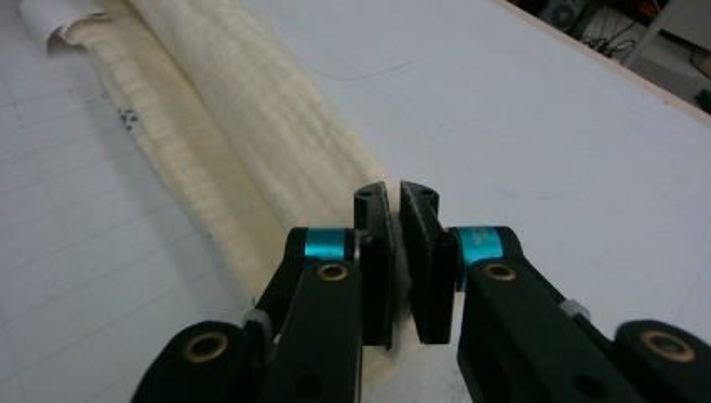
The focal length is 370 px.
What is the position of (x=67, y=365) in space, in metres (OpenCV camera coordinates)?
(-0.091, 0.052, 0.115)

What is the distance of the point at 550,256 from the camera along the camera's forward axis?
17.1 centimetres

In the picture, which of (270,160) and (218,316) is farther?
(270,160)

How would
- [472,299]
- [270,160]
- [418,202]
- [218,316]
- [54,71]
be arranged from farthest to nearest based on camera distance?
[54,71], [270,160], [218,316], [418,202], [472,299]

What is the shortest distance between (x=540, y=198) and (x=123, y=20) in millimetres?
270

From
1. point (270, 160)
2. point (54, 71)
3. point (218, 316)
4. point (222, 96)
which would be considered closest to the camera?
point (218, 316)

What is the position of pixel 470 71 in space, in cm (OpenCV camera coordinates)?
(8.5, -9.6, 26.5)

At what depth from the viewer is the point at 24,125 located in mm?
171

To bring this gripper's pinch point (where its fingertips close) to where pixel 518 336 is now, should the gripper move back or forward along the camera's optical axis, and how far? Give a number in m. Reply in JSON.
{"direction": "back", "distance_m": 0.058}

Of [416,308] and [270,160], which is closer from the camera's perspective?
[416,308]

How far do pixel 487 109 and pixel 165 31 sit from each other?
0.652 ft

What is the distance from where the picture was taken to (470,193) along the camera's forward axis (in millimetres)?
188

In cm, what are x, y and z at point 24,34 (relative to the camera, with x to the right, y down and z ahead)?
(-19.4, -9.9, 21.3)

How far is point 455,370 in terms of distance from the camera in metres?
0.132

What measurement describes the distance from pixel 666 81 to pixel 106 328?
2343mm

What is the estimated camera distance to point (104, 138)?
0.570 ft

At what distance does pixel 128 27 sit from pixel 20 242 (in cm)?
15.0

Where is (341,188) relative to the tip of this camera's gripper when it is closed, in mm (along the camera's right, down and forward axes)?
(-13, -13, 14)

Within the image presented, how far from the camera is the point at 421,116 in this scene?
22.2cm

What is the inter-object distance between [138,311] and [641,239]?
0.768 feet

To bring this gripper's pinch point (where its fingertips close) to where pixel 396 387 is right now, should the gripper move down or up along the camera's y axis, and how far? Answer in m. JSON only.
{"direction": "down", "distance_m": 0.055}

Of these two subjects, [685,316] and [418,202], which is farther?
[685,316]

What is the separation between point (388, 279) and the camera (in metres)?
0.080

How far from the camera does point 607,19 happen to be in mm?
2030

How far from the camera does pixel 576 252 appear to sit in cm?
17.5

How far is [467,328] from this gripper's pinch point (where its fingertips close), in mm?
46

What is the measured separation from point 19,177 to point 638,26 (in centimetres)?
277.5
